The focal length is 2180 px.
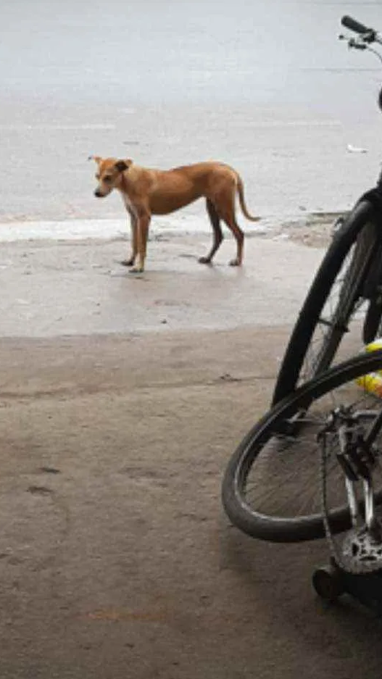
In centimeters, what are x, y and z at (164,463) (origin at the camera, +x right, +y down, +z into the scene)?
(-8, 37, 657)

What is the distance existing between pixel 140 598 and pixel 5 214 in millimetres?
8908

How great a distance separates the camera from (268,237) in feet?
44.3

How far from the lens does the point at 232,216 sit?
40.7 ft

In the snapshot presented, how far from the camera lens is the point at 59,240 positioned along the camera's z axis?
43.0 ft

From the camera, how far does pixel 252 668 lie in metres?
4.83

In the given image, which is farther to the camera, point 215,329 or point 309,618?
point 215,329

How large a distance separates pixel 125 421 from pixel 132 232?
523 cm

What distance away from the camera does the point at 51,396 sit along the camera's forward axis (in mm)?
7645

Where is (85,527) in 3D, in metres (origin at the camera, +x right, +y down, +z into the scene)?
(-0.28, 0.51, 5.88)

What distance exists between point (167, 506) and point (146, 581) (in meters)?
0.68

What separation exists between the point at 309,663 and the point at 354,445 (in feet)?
1.78

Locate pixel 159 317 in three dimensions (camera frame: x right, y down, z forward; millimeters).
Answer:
(-152, -109, 10605)

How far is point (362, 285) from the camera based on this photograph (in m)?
6.71

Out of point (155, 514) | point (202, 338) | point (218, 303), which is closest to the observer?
point (155, 514)

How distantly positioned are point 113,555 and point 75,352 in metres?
3.23

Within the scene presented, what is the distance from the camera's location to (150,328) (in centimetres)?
1019

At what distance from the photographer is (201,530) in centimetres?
589

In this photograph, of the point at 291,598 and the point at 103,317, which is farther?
the point at 103,317

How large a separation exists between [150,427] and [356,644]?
216cm

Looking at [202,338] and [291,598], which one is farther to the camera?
[202,338]

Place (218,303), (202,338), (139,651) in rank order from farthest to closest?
(218,303) → (202,338) → (139,651)

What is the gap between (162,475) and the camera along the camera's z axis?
6.42 meters
